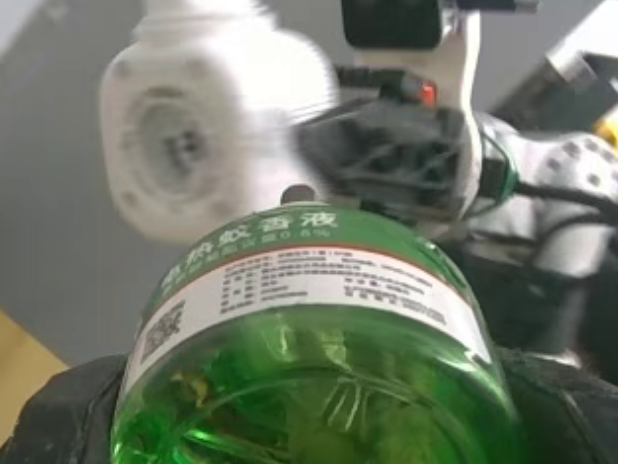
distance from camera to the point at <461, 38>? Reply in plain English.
About 11.2 inches from the camera.
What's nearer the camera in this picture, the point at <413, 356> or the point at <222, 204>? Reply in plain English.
That's the point at <413, 356>.
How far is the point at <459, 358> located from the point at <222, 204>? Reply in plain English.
Around 5.7 inches, point to point.
